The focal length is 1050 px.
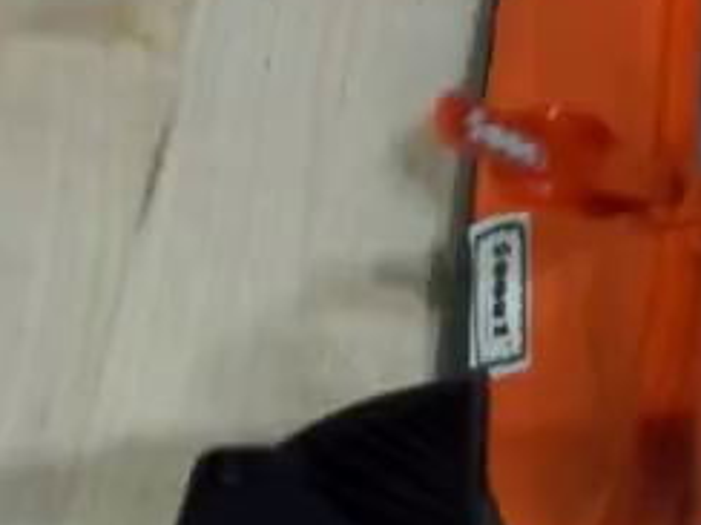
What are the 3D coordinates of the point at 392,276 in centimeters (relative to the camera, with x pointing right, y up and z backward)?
(1.2, -0.4, -28.6)

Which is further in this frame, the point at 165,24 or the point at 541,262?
the point at 165,24

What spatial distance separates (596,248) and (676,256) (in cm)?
2.1

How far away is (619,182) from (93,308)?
151 mm

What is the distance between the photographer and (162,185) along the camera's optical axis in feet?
0.960

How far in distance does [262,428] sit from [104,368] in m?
0.043

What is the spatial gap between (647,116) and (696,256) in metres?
0.029

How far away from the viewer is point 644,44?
0.205m

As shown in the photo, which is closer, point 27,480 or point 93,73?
point 27,480

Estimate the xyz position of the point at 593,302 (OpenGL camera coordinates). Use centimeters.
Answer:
(4.9, -0.8, -20.9)

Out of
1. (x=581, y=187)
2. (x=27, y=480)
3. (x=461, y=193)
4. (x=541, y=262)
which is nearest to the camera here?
(x=581, y=187)

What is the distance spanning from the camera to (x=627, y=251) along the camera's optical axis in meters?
0.201

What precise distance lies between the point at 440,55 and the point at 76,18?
0.100 metres

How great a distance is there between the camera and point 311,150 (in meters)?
0.296

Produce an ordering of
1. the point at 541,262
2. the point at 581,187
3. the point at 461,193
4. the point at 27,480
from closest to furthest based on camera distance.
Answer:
the point at 581,187 → the point at 541,262 → the point at 27,480 → the point at 461,193

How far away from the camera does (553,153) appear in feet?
0.635

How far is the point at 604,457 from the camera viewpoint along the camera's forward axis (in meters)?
0.203

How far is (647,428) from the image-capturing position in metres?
0.195

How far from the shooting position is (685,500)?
0.203m

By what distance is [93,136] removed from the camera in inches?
11.67

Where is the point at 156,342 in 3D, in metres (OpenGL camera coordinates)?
(-0.049, -0.021, -0.280)

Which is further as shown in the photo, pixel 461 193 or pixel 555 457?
pixel 461 193
